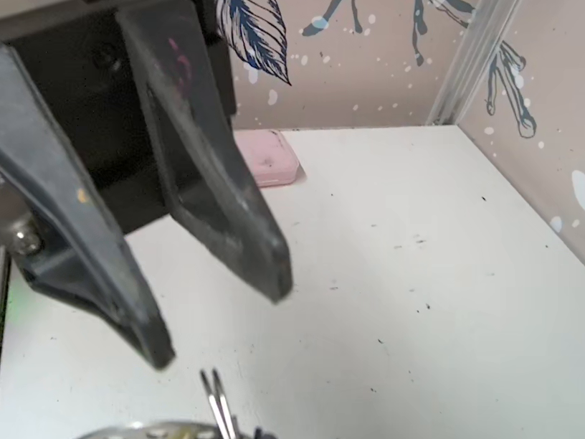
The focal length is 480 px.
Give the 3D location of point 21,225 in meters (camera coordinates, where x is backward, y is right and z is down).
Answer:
(-0.126, -0.074, 0.001)

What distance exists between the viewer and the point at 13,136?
9.8 centimetres

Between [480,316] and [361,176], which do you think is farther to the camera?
[361,176]

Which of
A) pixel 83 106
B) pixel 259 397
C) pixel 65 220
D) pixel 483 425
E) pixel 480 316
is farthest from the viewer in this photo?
pixel 480 316

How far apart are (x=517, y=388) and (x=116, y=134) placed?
1.677 feet

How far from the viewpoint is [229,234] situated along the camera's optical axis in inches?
4.71

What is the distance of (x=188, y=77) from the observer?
117mm

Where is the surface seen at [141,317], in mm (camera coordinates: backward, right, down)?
(-83, -27, 16)

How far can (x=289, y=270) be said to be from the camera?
3.91 inches

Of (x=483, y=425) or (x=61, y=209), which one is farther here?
(x=483, y=425)

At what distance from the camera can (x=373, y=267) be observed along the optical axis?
1.976 feet

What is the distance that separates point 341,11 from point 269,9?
11.6 cm

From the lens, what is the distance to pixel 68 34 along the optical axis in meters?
0.120

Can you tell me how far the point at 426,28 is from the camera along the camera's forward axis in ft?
2.638

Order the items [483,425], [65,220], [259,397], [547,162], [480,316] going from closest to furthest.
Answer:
1. [65,220]
2. [259,397]
3. [483,425]
4. [480,316]
5. [547,162]

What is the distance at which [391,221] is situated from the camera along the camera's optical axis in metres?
0.665

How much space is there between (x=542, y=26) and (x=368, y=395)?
0.592 metres

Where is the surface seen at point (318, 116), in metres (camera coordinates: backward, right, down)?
(-0.852, 0.042, -0.172)

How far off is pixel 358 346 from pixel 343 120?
18.12 inches

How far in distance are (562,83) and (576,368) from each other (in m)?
0.386

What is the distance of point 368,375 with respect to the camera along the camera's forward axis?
50.0 centimetres

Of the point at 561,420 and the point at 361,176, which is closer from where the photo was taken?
the point at 561,420

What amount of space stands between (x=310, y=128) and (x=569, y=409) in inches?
20.81
